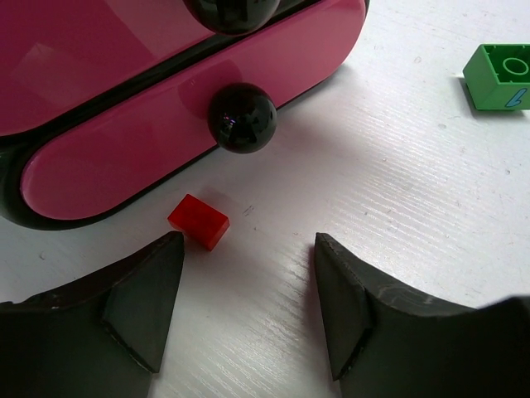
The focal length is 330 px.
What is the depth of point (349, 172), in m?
0.17
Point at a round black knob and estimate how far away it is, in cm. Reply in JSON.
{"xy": [242, 114], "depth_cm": 13.3}
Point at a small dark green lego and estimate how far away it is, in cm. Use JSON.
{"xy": [498, 70], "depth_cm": 18.1}
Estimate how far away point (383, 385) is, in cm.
7.0
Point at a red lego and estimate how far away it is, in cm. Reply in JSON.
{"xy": [194, 217], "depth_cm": 15.0}
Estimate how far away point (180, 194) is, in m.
0.16
